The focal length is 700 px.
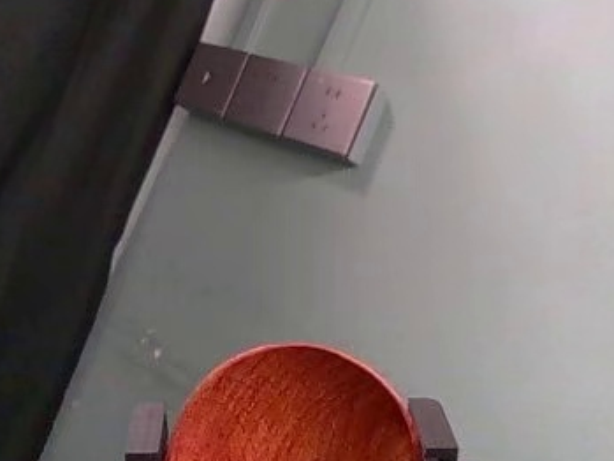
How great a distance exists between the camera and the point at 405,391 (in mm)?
698

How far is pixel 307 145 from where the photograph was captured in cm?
76.2

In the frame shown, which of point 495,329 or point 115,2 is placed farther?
point 115,2

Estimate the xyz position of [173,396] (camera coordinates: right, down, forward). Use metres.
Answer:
(-0.157, 0.193, 0.815)

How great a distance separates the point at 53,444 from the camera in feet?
2.880

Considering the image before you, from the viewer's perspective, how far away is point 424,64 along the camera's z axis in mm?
754

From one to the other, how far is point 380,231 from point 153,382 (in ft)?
1.083

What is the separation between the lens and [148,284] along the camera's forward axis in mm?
868

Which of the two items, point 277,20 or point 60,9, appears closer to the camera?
point 60,9

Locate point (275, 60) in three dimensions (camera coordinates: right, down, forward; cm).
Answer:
(-3.7, -19.9, 79.9)

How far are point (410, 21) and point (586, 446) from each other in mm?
454

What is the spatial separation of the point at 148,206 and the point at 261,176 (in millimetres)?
171

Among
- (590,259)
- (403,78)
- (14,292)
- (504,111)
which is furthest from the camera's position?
(14,292)

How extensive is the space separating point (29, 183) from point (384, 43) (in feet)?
1.485

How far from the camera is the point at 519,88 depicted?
70.2 cm

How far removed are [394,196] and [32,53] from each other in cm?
44.5

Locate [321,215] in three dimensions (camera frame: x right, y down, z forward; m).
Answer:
(0.014, -0.017, 0.777)

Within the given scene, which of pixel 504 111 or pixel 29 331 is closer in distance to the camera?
pixel 504 111

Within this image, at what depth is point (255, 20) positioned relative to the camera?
874 millimetres

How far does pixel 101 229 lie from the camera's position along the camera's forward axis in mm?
863

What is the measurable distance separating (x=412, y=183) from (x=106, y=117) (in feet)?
1.266

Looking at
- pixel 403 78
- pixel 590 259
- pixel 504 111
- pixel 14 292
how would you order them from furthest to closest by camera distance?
1. pixel 14 292
2. pixel 403 78
3. pixel 504 111
4. pixel 590 259

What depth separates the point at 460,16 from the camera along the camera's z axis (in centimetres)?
74.4
